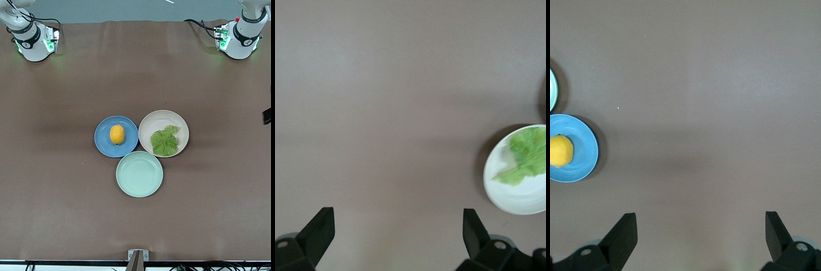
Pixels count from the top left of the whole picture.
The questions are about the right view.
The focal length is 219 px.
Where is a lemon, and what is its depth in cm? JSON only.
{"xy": [559, 150], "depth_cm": 57.9}
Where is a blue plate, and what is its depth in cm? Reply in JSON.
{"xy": [585, 153], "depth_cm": 63.0}
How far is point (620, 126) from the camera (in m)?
0.63
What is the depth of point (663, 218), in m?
0.67
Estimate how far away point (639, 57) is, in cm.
59.4
